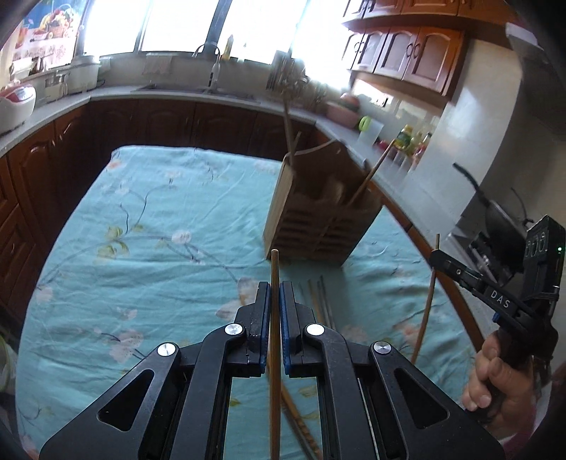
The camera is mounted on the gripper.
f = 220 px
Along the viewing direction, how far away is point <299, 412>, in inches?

6.7 in

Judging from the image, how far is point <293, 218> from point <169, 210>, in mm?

212 mm

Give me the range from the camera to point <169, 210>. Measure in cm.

34.3 cm

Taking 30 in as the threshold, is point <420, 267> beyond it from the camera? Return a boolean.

false

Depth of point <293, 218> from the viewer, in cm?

28.3 cm

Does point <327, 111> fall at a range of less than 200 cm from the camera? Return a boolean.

true

